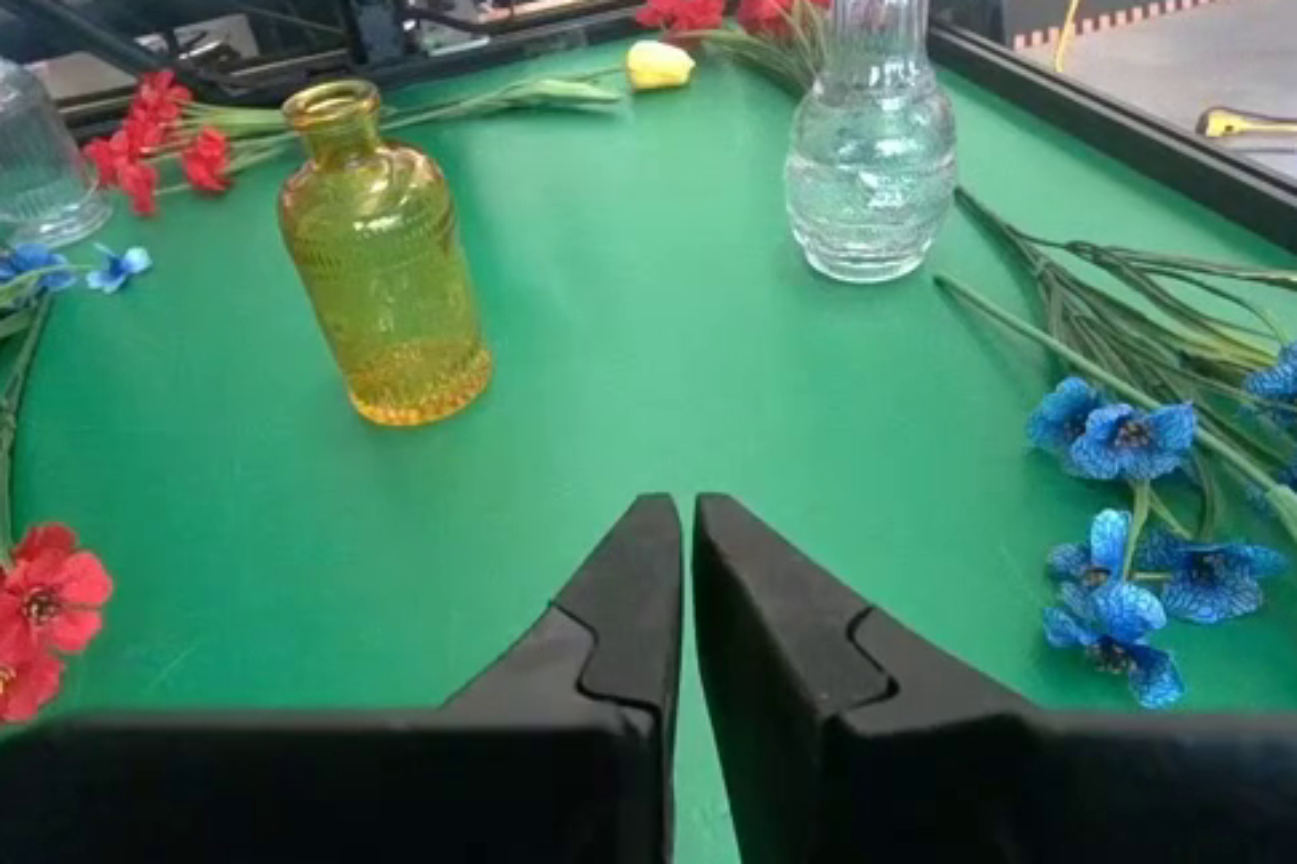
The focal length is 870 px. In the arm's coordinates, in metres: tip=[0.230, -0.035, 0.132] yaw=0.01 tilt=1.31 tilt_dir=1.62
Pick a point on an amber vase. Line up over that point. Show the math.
Amber vase: pixel (365, 199)
Where the gripper would land: below the image
Error right in the image ≈ -0.100 m
Error up in the image ≈ 0.205 m
Image right, in the arm's axes = (cos(yaw), sin(yaw)) = (cos(0.01), sin(0.01)) = (1.000, 0.010)
Image up, in the arm's axes = (-sin(yaw), cos(yaw)) = (-0.010, 1.000)
Move = error right × image right + error up × image up = -0.100 × (1.000, 0.010) + 0.205 × (-0.010, 1.000) = (-0.102, 0.204) m
Goal = tip + move = (0.230, -0.035) + (-0.102, 0.204) = (0.128, 0.169) m
Length of the move = √((-0.102)² + 0.204²) = 0.228 m
Already lined up (within 0.02 m)? 0.228 ≥ 0.02, so no
